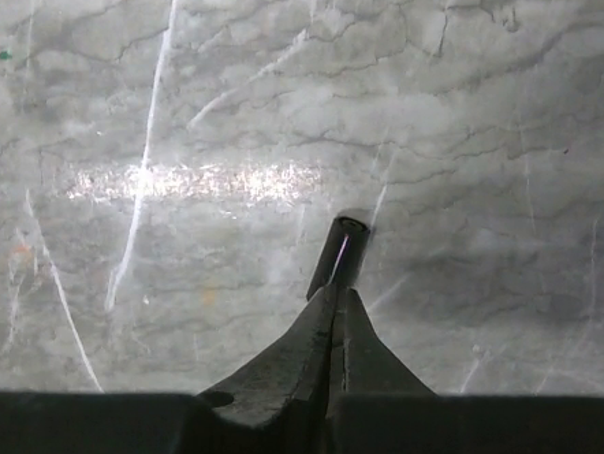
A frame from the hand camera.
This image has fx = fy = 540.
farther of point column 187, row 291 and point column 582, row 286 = point column 187, row 291
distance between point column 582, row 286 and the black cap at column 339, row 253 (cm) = 7.8
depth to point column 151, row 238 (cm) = 18.8
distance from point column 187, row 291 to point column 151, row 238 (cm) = 2.2
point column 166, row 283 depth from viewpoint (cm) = 19.3
